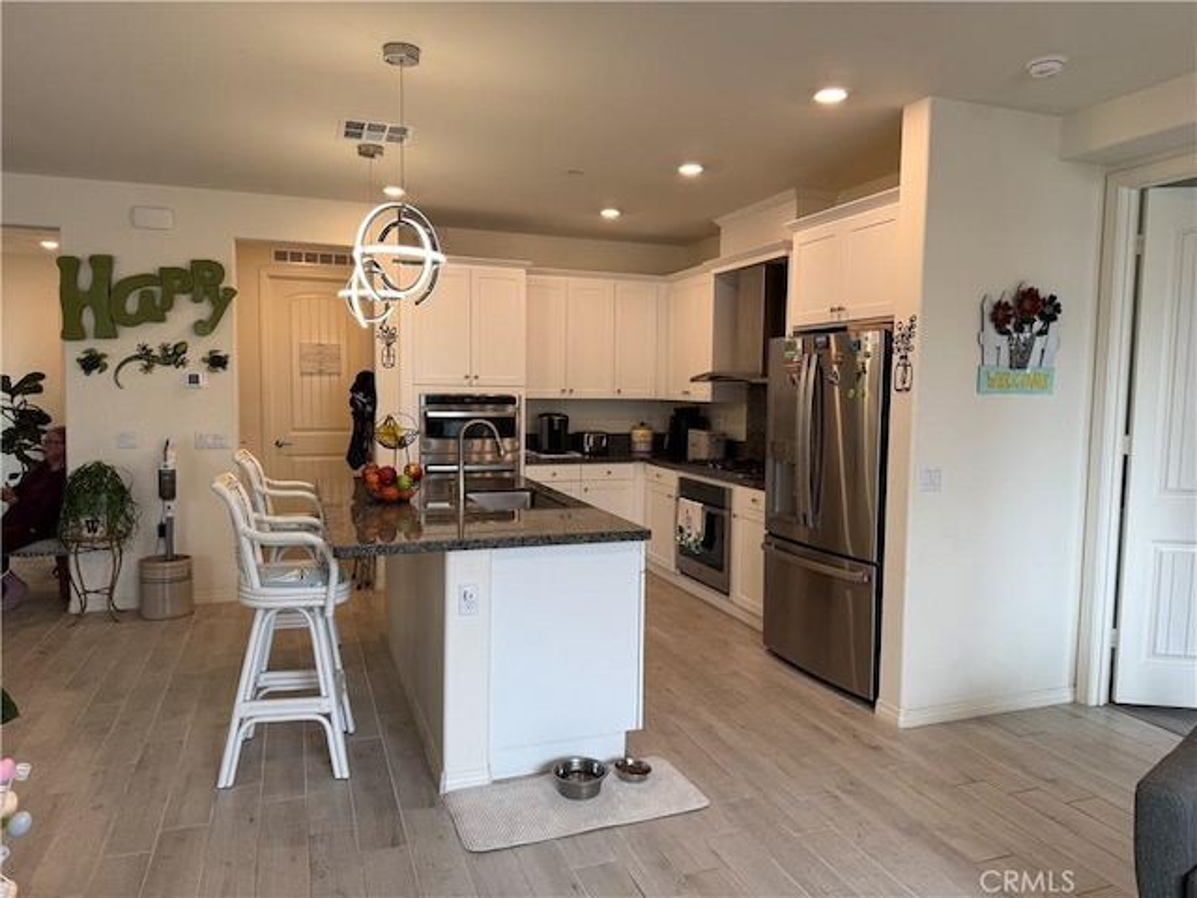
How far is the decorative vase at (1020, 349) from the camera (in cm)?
353.3
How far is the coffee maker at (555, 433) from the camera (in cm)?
632.4
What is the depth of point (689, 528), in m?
5.508
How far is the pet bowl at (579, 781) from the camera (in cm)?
280.2
